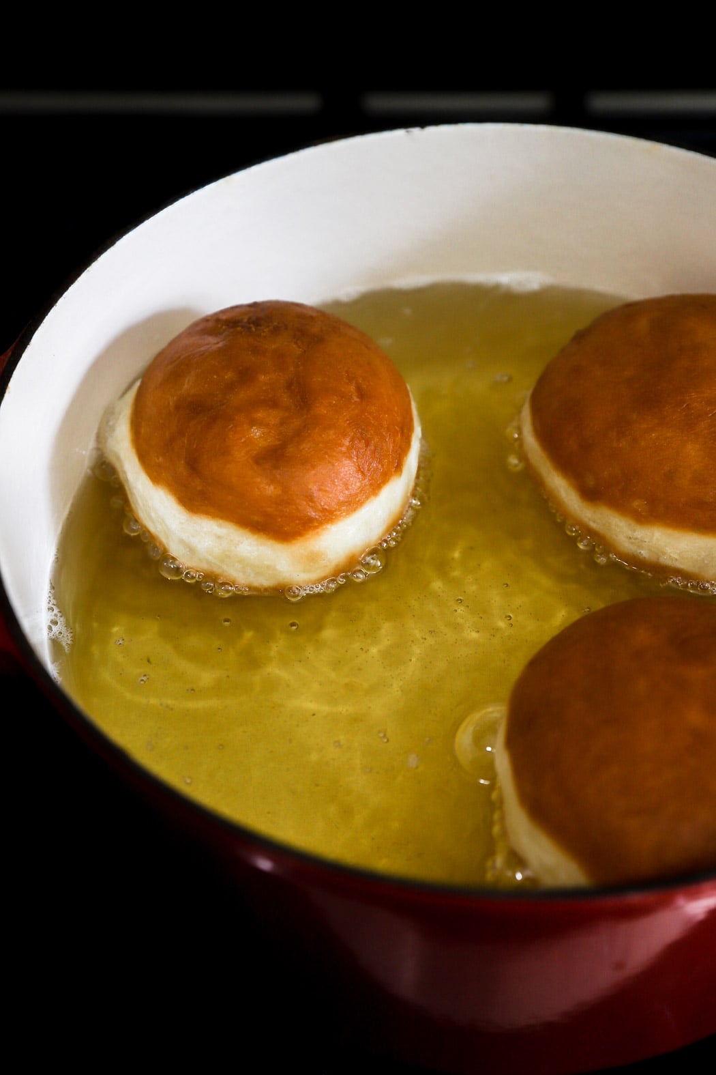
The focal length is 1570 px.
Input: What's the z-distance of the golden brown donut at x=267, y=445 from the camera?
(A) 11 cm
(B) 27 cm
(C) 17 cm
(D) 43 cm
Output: D
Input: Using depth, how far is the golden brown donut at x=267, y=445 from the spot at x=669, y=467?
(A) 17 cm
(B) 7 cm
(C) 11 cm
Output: C
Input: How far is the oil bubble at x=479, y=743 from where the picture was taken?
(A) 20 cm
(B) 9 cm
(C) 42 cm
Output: C
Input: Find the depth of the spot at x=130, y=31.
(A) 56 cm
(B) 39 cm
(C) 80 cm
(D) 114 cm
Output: A
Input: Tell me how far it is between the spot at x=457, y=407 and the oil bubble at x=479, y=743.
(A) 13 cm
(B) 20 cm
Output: A
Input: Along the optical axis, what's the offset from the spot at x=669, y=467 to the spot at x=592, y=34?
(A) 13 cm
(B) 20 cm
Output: A
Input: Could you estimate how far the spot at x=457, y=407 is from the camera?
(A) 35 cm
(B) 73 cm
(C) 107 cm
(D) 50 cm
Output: D
